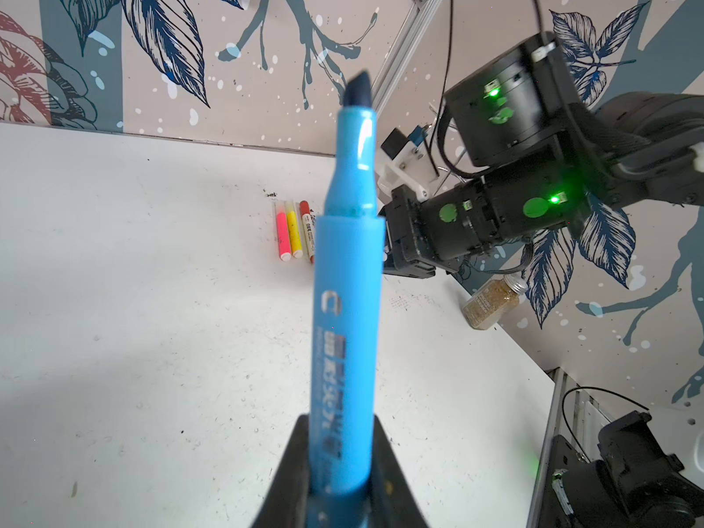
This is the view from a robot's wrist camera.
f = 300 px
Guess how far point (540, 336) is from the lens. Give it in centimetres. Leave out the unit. 68.2
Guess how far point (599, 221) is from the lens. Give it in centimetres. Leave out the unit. 57.8
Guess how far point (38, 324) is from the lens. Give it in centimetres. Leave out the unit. 23.2
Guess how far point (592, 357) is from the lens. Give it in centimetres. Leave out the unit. 63.3
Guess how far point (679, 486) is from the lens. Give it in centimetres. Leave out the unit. 30.6
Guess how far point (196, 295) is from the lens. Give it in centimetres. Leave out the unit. 32.6
